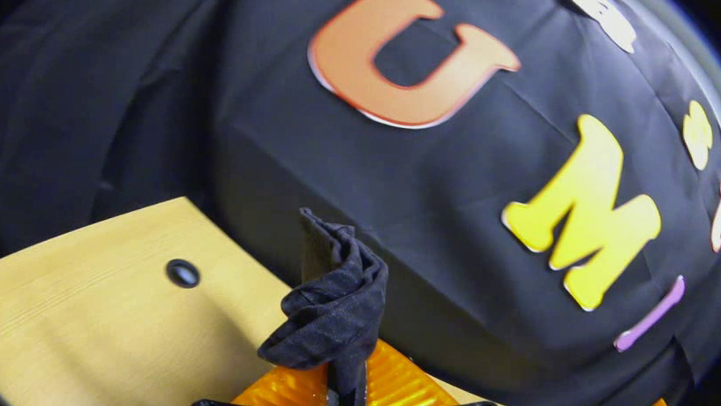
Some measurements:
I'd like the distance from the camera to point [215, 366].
0.235 m
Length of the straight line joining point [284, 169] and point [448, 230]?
0.272 m
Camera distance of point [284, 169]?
0.422 m
